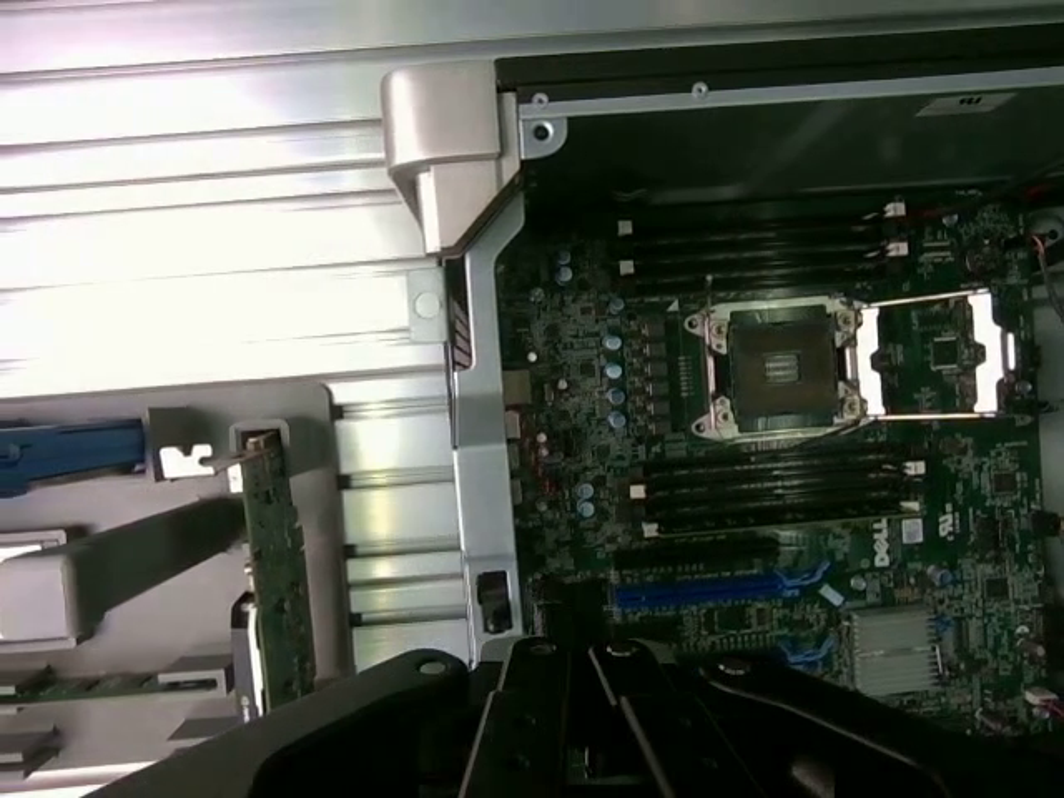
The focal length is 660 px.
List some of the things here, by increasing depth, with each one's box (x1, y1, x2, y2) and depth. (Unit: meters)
gray corner bracket: [382, 62, 520, 254], 0.199 m
gray corner bracket: [520, 116, 569, 160], 0.204 m
blue plastic part: [0, 419, 146, 499], 0.248 m
blue plastic part: [780, 635, 835, 667], 0.346 m
blue plastic part: [615, 562, 830, 610], 0.349 m
green motherboard: [497, 193, 1047, 733], 0.352 m

